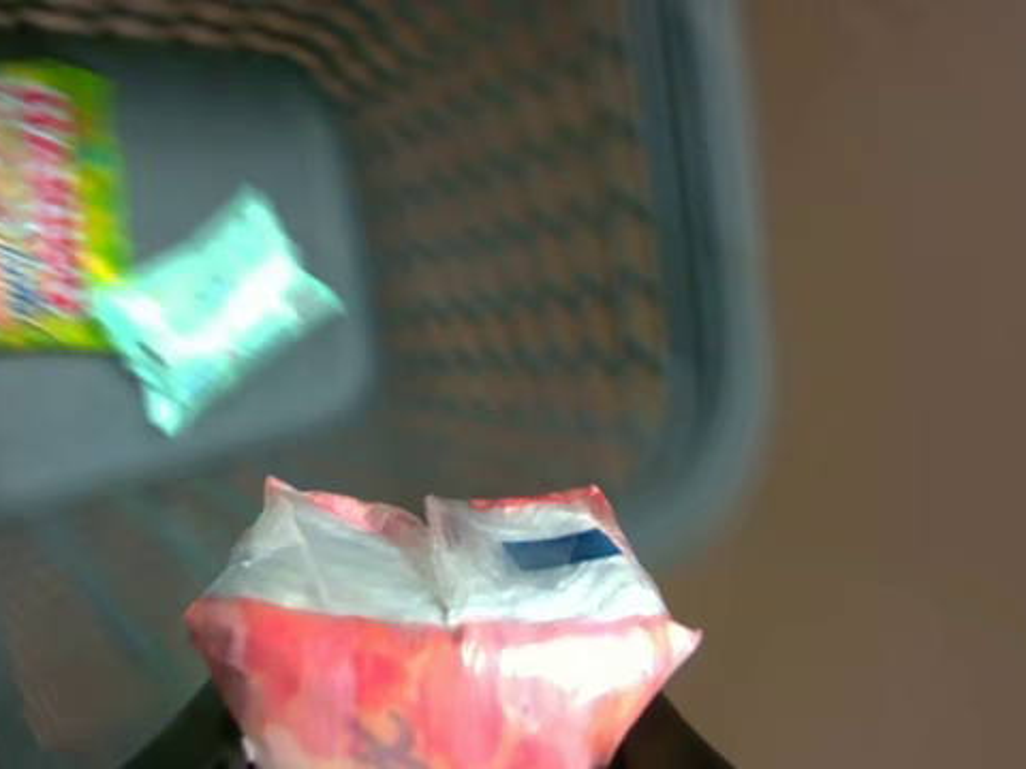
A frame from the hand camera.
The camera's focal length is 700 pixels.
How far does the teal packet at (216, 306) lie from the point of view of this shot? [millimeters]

392 millimeters

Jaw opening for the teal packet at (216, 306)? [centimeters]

8.0 centimeters

